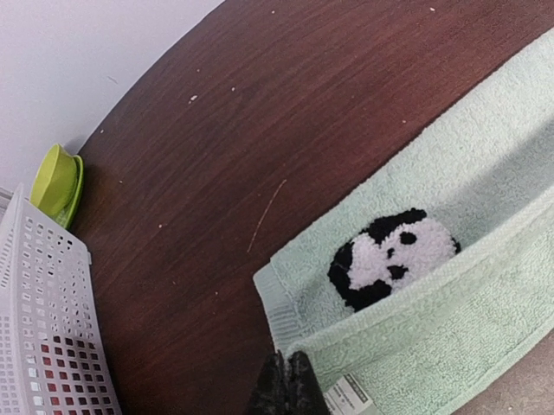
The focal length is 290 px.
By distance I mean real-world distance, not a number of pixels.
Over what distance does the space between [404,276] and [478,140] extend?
93 mm

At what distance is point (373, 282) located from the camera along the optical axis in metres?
0.150

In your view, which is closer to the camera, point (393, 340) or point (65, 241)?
point (393, 340)

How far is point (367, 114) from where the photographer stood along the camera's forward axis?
185 mm

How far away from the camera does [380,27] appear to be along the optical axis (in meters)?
0.206

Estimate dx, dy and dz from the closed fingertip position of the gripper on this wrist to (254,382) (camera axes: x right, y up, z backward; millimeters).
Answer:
(-20, -50, -67)

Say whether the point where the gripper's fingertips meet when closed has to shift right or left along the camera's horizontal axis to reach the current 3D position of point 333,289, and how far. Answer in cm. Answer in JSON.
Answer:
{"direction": "right", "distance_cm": 2.6}

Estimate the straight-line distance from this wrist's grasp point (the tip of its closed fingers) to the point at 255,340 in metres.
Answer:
0.082

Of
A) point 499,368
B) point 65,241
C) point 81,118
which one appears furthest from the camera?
point 81,118

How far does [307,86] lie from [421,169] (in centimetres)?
11.6

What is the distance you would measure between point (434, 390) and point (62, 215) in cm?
47.5

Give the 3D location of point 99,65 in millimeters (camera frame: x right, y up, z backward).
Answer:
(-279, 227, -336)

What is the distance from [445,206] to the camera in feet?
0.467

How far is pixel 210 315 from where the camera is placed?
0.622 ft

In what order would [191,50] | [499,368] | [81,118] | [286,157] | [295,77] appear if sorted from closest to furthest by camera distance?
1. [499,368]
2. [286,157]
3. [295,77]
4. [191,50]
5. [81,118]

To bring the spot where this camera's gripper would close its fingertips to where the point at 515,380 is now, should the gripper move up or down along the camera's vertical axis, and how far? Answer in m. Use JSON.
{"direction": "down", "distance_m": 0.030}

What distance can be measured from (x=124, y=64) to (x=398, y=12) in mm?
382

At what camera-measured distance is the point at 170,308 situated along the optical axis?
208mm

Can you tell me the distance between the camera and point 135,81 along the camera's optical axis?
1.267 ft

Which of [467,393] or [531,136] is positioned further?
[531,136]

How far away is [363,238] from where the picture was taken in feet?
0.521

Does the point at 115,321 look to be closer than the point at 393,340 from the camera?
No

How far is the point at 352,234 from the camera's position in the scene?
0.163m

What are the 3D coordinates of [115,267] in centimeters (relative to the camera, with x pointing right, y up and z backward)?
(-17.0, -5.2, -25.6)

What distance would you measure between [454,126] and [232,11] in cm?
33.5

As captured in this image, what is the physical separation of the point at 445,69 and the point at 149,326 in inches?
11.93

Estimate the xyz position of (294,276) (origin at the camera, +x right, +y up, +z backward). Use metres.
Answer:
(0.006, -0.036, -0.171)
